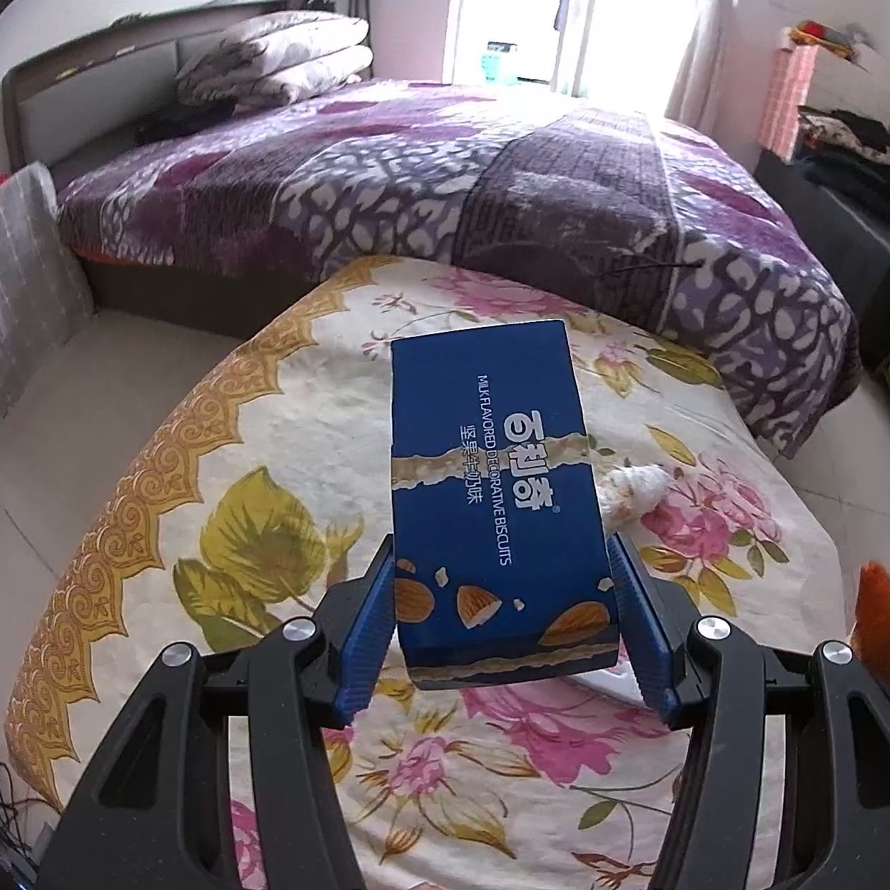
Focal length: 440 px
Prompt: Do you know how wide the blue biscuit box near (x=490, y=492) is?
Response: Something like 5.3 centimetres.

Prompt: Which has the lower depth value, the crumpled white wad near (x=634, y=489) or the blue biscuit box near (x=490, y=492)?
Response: The blue biscuit box is closer.

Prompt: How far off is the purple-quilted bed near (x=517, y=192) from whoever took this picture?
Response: 47.7 centimetres from the camera.

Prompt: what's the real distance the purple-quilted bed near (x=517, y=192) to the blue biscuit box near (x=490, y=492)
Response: That's roughly 48.1 centimetres.

